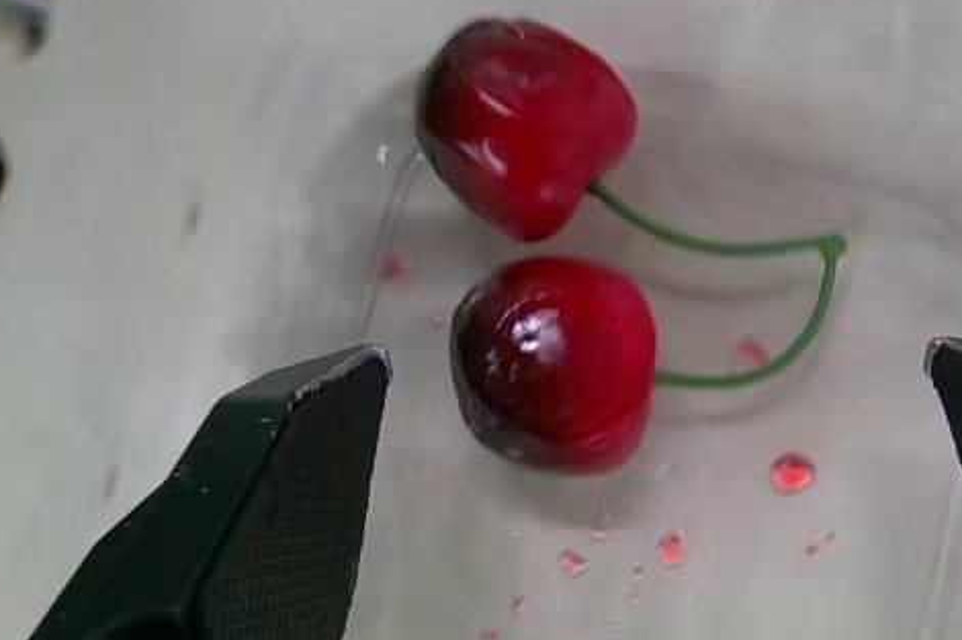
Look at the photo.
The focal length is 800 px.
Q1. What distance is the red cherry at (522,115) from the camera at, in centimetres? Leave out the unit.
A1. 10.5

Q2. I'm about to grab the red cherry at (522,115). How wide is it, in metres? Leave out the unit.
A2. 0.027

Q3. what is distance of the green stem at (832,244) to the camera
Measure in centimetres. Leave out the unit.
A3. 13.2

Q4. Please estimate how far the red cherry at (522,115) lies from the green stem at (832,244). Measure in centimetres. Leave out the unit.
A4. 5.7

